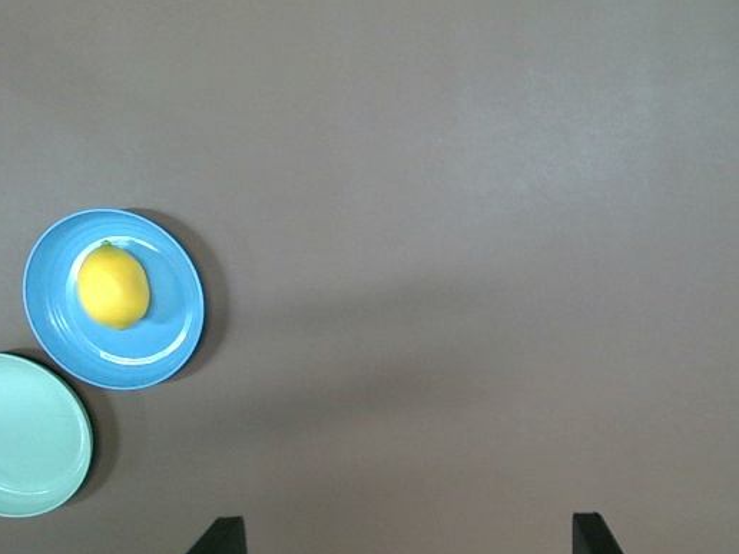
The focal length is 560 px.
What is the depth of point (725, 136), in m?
0.555
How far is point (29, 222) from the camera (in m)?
0.600
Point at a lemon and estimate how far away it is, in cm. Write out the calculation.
Position in the image: (115, 295)
Edge pixels: (85, 260), (140, 316)
Size in the image = √((140 − 85)² + (316 − 260)²) = 78 px
Real size ≈ 7.4 cm
Distance from the camera = focal length × real size ÷ size in the image = 560 × 7.4 ÷ 78 = 53.1 cm
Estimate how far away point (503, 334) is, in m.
0.603
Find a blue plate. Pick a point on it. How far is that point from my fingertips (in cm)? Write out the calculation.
Where the fingertips would meet: pixel (410, 521), depth ≈ 16.4 cm
Blue plate: pixel (136, 357), depth ≈ 61.2 cm
Ahead = object depth − fingertip depth = 61.2 − 16.4 = 44.8 cm
Right of the fingertips ≈ -33.5 cm
Down from the fingertips ≈ -1.8 cm
Distance = √(ahead² + right² + down²) = √(44.8² + (-33.5)² + (-1.8)²) = 56.0 cm
